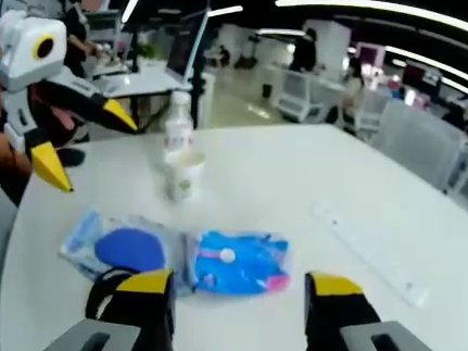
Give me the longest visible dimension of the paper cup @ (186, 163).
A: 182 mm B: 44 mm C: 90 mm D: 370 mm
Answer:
C
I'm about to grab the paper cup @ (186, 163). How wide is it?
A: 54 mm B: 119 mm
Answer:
A
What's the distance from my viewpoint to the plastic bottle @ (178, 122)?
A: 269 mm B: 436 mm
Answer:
B
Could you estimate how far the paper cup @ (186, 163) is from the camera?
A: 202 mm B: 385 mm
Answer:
B
